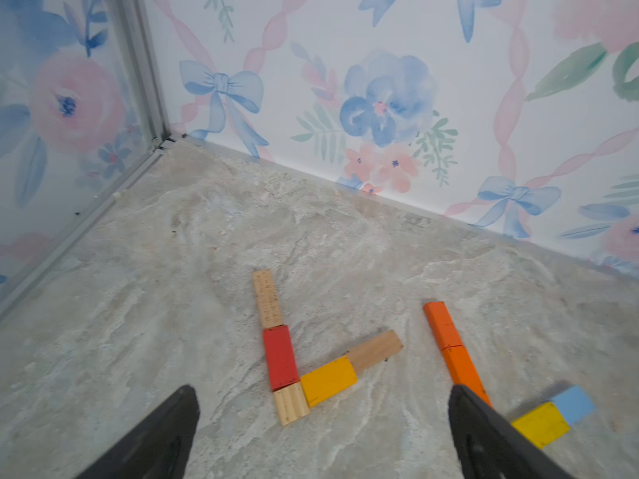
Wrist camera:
What's the distance between the light blue block at x=574, y=404 and the orange block at x=440, y=321?
184 mm.
What's the camera's distance to the yellow block at x=328, y=380?
290 mm.
